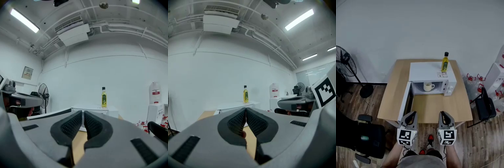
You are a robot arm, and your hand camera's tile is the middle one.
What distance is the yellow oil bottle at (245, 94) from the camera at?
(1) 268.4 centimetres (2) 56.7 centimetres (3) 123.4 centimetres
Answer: 2
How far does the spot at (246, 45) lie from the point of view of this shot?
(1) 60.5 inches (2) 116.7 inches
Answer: 1
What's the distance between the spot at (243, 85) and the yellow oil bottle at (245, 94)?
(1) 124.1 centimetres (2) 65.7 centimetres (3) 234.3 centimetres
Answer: 2
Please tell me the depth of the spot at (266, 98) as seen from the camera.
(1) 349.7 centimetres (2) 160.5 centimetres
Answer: 2
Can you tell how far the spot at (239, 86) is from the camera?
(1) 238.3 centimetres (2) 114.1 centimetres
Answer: 2
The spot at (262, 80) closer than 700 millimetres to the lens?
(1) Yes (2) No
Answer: 2
